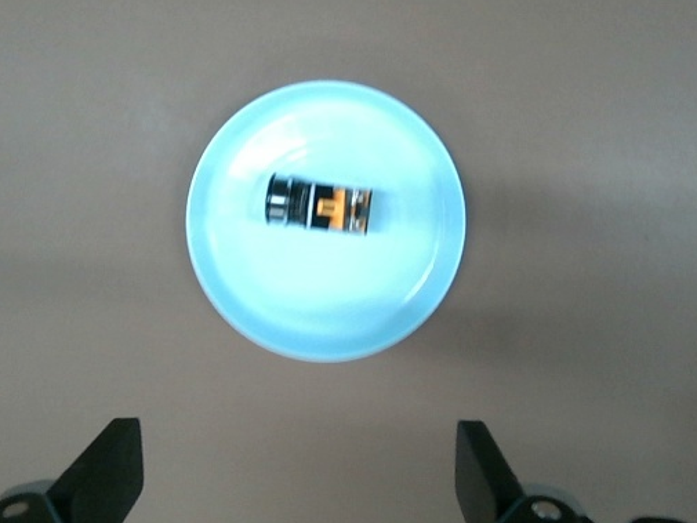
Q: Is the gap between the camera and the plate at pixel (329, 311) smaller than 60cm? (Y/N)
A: Y
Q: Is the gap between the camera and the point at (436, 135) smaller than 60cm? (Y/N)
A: Y
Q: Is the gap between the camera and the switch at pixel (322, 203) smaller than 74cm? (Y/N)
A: Y
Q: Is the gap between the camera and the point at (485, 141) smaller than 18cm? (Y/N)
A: N
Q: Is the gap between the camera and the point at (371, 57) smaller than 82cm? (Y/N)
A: Y
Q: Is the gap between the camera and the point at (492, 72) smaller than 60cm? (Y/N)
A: Y
